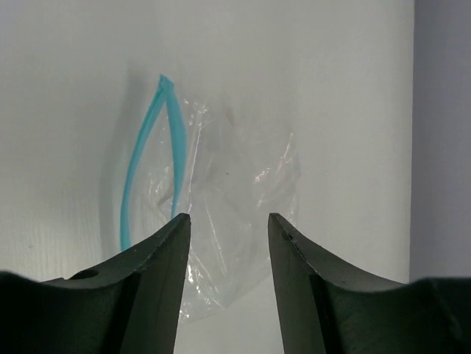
How far ahead of your fingertips is the bag at pixel 229,172, counting only the way the gripper faces (inches)? Just the number.
5
If the gripper moves 6 in in the direction it points, is it still short of the light blue zip strip at pixel 165,94, or not? True or false?
False.
Left or right: which way must the jaws travel to line up with the light blue zip strip at pixel 165,94?
left
